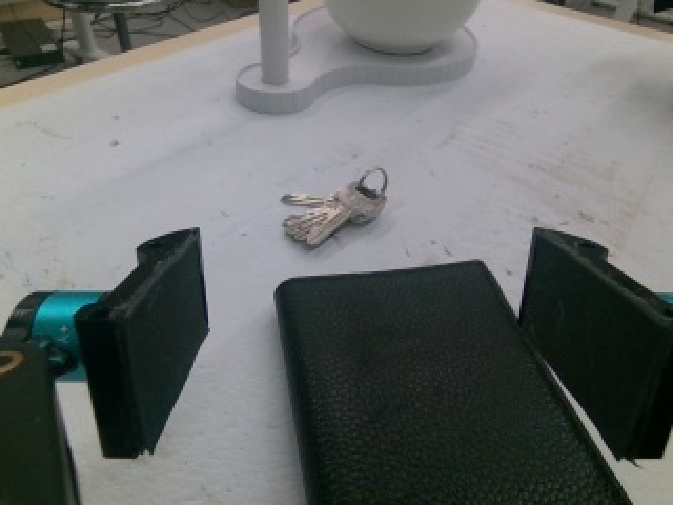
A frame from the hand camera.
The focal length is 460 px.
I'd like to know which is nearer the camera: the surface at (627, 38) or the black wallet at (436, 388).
black wallet at (436, 388)
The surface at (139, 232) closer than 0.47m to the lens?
yes
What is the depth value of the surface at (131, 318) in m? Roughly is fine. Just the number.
0.07
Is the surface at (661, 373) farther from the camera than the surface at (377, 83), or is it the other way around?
surface at (377, 83)
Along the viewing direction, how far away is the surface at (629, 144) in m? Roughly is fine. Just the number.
0.33
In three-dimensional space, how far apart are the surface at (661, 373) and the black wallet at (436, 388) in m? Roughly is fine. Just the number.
0.09
